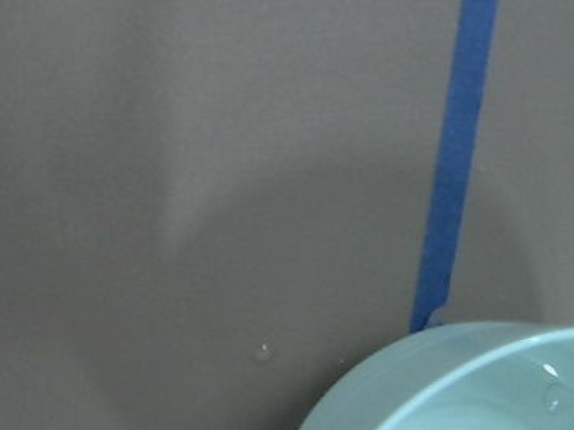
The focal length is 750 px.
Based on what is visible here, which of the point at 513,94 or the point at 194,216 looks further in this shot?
the point at 513,94

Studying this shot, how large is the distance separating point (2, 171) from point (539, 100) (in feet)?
0.418

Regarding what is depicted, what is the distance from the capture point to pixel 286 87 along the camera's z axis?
0.165 m

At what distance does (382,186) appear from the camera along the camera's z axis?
0.178 m

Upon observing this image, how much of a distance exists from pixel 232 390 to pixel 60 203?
0.060 m

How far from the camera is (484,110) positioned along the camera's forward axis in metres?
0.184

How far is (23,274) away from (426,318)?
0.098 m

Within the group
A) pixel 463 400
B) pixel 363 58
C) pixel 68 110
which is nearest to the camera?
pixel 68 110

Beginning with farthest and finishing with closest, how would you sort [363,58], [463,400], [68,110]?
[463,400]
[363,58]
[68,110]

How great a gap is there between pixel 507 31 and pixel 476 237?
0.050m

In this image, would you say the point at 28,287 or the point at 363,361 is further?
the point at 363,361

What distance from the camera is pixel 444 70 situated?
0.178 metres

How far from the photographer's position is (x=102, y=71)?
5.94 inches

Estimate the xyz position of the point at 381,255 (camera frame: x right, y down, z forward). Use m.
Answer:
(0.022, 0.010, 0.182)

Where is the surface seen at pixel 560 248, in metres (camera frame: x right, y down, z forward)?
(0.070, 0.009, 0.200)

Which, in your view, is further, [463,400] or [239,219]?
[463,400]

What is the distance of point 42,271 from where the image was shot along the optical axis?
0.154m

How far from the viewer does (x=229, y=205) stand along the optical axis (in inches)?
6.54

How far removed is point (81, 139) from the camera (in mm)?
152

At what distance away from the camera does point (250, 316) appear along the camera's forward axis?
173mm

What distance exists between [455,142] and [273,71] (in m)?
0.049

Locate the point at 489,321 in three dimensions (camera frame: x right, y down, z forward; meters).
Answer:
(0.052, 0.027, 0.197)

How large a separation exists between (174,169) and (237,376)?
5.1cm
